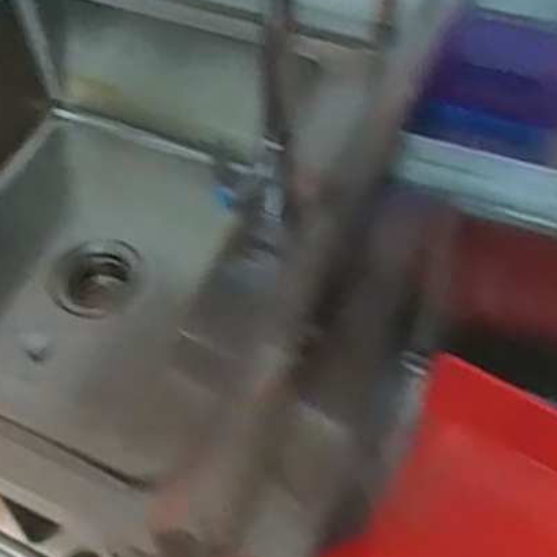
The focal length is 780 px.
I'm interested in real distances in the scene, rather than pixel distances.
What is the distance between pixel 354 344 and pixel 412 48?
28.5 cm

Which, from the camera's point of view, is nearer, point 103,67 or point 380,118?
point 380,118

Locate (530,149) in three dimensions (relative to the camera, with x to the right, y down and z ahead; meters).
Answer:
(0.209, -0.108, 0.663)

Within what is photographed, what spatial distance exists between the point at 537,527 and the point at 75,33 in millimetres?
810

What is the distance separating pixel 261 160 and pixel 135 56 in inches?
18.37

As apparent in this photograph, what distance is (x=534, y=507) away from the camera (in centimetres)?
87.9

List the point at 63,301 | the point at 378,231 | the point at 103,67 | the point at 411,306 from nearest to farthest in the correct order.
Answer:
1. the point at 378,231
2. the point at 411,306
3. the point at 63,301
4. the point at 103,67

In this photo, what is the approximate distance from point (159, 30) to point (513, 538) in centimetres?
75.5

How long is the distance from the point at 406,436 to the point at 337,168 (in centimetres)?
34.3

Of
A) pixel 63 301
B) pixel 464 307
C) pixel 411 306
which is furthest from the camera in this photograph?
pixel 63 301

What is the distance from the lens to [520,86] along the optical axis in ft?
2.211

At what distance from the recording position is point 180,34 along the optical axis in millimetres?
1037

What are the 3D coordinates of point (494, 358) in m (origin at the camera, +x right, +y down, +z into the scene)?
(0.233, 0.085, 0.869)

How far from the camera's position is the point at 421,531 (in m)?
0.913

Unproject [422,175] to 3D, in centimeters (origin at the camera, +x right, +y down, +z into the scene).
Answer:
(12.0, -8.7, 65.9)

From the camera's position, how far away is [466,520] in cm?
90.3

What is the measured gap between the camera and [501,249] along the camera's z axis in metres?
0.786

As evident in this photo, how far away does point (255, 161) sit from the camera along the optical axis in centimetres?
67.9

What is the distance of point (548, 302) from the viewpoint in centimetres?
81.8

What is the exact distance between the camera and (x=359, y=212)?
63.4 centimetres

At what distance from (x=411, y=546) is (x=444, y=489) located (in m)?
0.075

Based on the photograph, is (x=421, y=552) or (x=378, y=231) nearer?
(x=378, y=231)
